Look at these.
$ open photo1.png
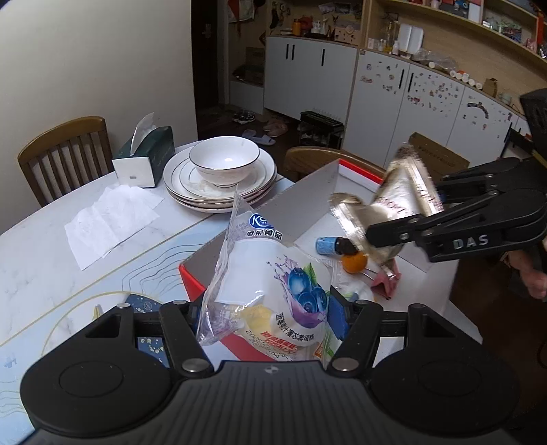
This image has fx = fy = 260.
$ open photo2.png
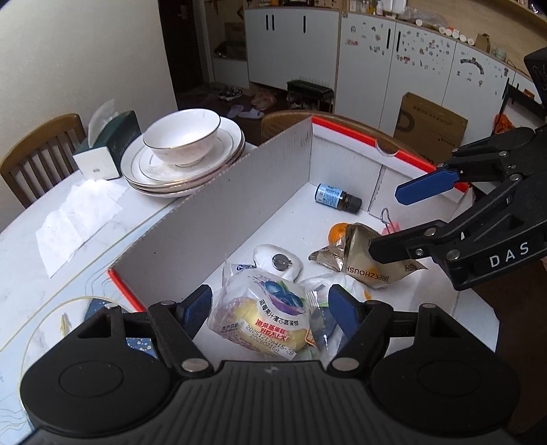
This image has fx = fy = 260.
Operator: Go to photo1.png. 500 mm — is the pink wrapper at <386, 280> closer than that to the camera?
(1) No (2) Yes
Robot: (2)
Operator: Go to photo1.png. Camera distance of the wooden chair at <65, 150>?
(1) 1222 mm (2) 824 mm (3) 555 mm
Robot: (2)
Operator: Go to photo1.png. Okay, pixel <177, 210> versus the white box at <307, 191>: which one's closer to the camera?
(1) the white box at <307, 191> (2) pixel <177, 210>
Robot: (1)
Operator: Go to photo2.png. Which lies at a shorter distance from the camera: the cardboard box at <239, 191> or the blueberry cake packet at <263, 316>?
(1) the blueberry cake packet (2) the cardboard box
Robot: (1)
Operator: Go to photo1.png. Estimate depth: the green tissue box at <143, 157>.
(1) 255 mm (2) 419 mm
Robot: (2)
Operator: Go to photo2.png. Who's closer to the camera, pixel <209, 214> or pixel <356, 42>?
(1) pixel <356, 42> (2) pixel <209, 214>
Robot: (2)
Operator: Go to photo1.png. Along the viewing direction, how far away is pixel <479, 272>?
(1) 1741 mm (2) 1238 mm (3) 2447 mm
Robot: (2)
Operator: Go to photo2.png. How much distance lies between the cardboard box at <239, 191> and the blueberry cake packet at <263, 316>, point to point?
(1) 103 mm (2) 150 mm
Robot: (2)
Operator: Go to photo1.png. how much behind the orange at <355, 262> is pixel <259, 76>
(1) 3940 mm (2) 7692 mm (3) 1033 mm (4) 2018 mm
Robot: (4)
